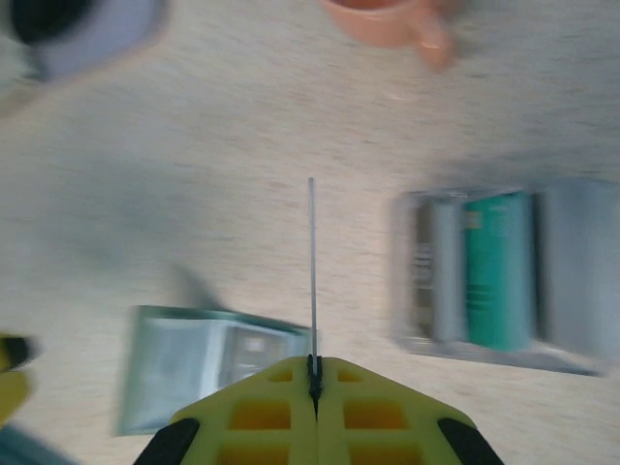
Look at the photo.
Which is closer: the teal card at [495, 270], the thin card at [311, 252]?
Answer: teal card
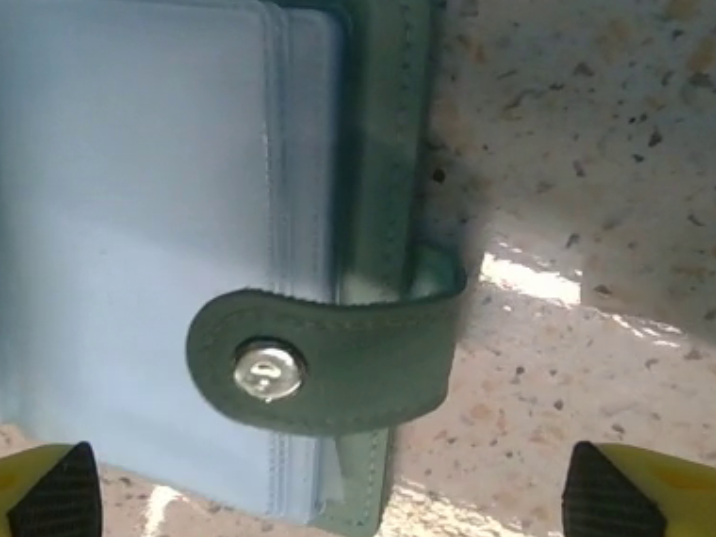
Which is closer: the surface at [436, 193], the surface at [477, 487]?
Answer: surface at [436, 193]
